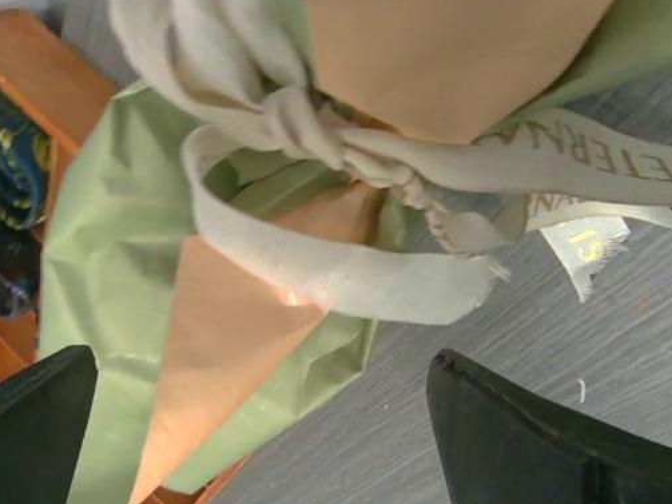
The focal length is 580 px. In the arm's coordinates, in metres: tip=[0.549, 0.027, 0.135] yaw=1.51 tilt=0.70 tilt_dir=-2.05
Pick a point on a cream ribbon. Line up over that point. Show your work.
Cream ribbon: pixel (194, 16)
Going straight down, the gripper lands at: (311, 315)
Gap right in the picture ≈ -0.027 m
Gap up in the picture ≈ 0.078 m
Picture right, in the arm's axes = (cos(yaw), sin(yaw)) = (cos(1.51), sin(1.51)) = (0.061, 0.998)
Picture up, in the arm's axes = (-sin(yaw), cos(yaw)) = (-0.998, 0.061)
Move = gap right × picture right + gap up × picture up = -0.027 × (0.061, 0.998) + 0.078 × (-0.998, 0.061) = (-0.079, -0.022) m
New position = tip + move = (0.549, 0.027) + (-0.079, -0.022) = (0.470, 0.005) m
Distance to move = √((-0.079)² + (-0.022)²) = 0.082 m
Already lined up (within 0.02 m)? 0.082 ≥ 0.02, so no
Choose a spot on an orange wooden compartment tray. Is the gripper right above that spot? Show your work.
Orange wooden compartment tray: pixel (6, 43)
Going straight down, the gripper lands at: (311, 315)
Gap right in the picture ≈ -0.228 m
Gap up in the picture ≈ 0.036 m
Picture right, in the arm's axes = (cos(yaw), sin(yaw)) = (cos(1.51), sin(1.51)) = (0.061, 0.998)
Picture up, in the arm's axes = (-sin(yaw), cos(yaw)) = (-0.998, 0.061)
Move = gap right × picture right + gap up × picture up = -0.228 × (0.061, 0.998) + 0.036 × (-0.998, 0.061) = (-0.050, -0.225) m
New position = tip + move = (0.549, 0.027) + (-0.050, -0.225) = (0.499, -0.198) m
Distance to move = √((-0.050)² + (-0.225)²) = 0.230 m
Lined up (within 0.02 m)? 0.230 ≥ 0.02, so no
